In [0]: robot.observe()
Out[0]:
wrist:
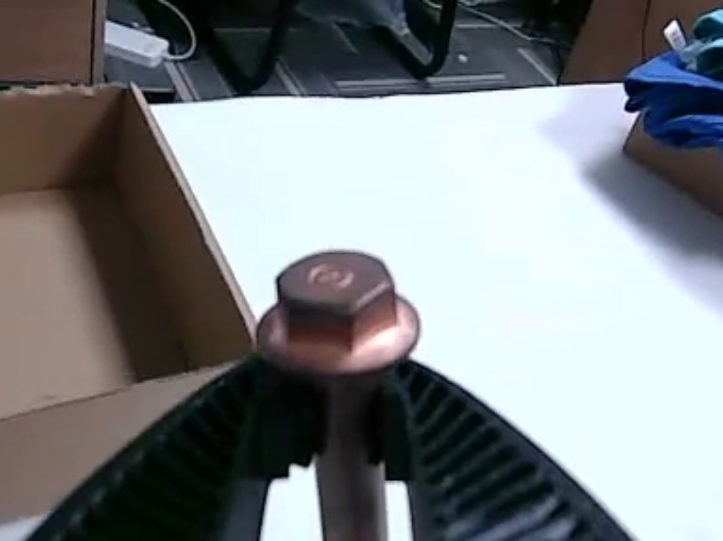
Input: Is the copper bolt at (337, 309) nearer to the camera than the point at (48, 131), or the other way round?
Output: The copper bolt at (337, 309) is closer to the camera.
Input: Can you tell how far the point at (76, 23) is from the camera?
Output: Approximately 46.2 inches.
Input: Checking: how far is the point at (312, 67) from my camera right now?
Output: About 75.5 inches from the camera.
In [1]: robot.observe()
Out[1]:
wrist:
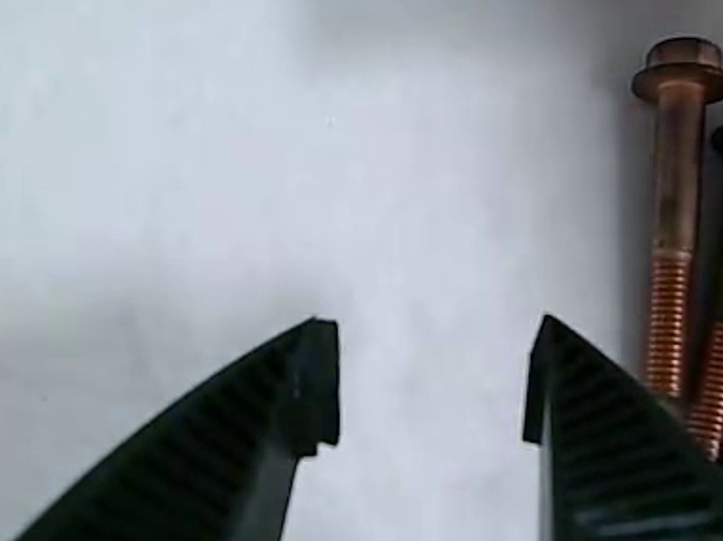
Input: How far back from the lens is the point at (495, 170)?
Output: Around 7.4 inches.
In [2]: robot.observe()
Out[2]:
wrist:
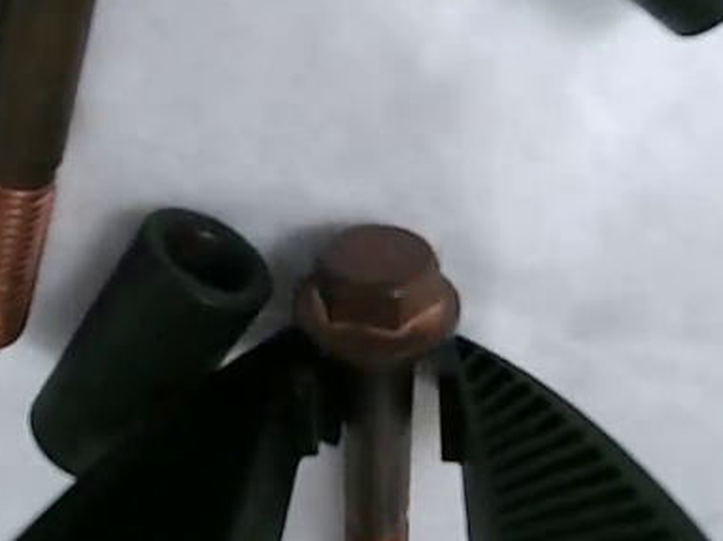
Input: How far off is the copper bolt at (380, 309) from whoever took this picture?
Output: Somewhere near 4.2 inches.
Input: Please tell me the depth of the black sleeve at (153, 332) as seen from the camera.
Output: It's roughly 4.3 inches from the lens.
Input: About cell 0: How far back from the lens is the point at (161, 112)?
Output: I'd say 17.0 inches.
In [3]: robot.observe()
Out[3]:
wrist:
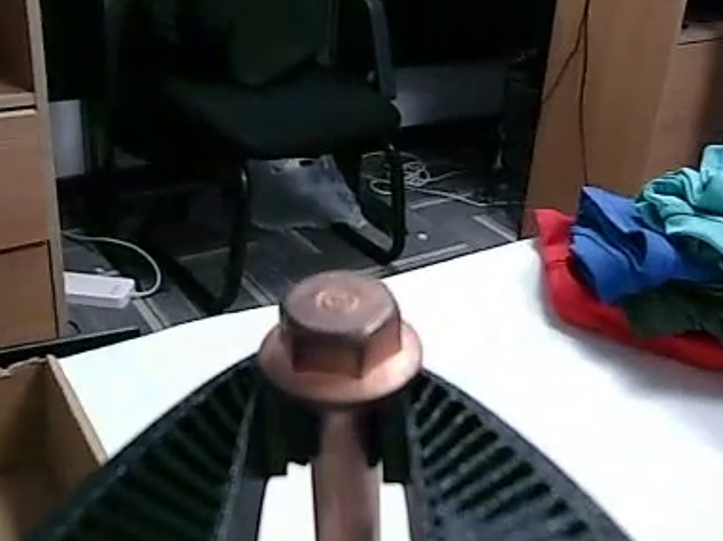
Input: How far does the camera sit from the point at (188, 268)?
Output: Approximately 75.7 inches.
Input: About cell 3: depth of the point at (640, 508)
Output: I'd say 15.0 inches.
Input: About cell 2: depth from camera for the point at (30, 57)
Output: Depth: 3.7 inches.
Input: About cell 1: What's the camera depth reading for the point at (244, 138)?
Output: Around 7.6 inches.
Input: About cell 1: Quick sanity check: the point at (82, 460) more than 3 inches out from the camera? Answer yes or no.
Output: yes
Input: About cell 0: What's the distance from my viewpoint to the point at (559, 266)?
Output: Looks like 16.7 inches.
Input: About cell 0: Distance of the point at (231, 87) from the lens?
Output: It's roughly 69.2 inches from the lens.
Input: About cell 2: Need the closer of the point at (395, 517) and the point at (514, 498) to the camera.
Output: The point at (514, 498), I think.
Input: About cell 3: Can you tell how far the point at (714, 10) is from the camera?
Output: It's about 78.7 inches away.
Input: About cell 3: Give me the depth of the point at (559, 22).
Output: Approximately 80.1 inches.
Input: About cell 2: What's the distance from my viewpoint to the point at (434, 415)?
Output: 5.1 inches, roughly.
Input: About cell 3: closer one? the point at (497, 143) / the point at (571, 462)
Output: The point at (571, 462) is closer.
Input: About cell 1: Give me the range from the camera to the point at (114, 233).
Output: Estimated at 7.3 inches.
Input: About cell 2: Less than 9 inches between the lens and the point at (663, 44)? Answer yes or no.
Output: yes
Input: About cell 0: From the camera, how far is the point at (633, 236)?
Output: It's roughly 18.1 inches from the lens.
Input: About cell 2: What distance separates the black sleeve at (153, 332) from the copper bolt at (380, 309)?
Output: 1.1 inches
